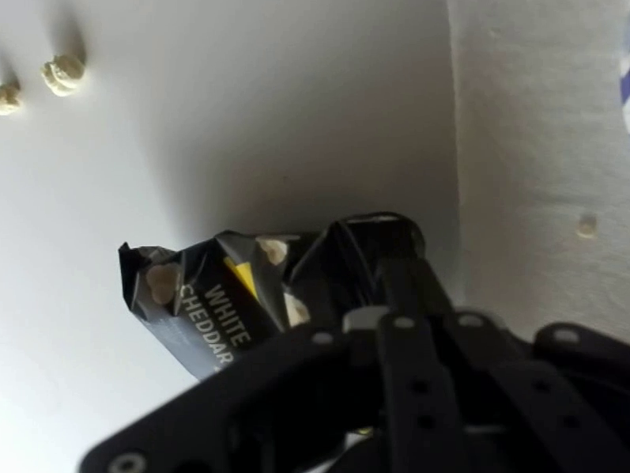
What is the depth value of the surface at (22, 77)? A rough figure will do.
30 centimeters

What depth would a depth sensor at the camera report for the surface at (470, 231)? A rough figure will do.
23 centimeters

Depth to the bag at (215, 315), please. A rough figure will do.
22 centimeters

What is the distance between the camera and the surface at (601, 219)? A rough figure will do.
21 centimeters

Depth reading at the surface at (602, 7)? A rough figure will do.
19 centimeters

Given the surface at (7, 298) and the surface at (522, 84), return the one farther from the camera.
the surface at (7, 298)

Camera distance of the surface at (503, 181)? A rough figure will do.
22 centimeters

